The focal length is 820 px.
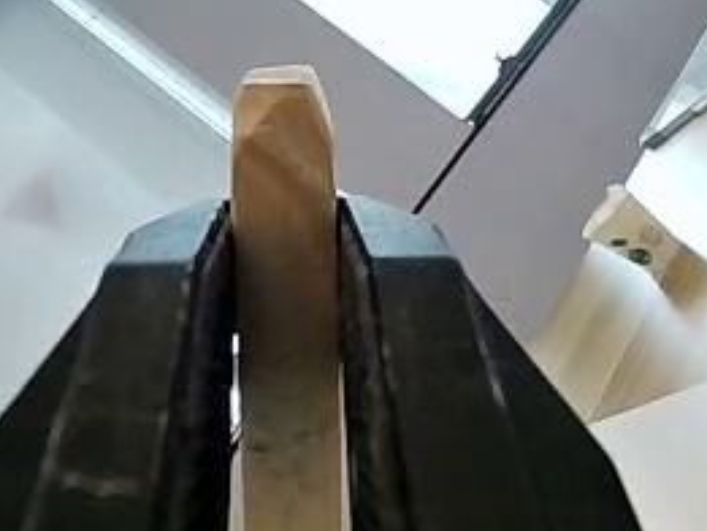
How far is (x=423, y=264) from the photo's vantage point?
8.6cm

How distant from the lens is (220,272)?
3.60 inches

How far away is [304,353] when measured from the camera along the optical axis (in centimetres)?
9.8

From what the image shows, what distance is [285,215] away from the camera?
0.309ft

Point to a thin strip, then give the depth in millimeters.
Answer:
[283,128], 93 millimeters

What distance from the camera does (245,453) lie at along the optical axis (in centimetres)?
10.1

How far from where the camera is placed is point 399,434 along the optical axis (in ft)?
0.208
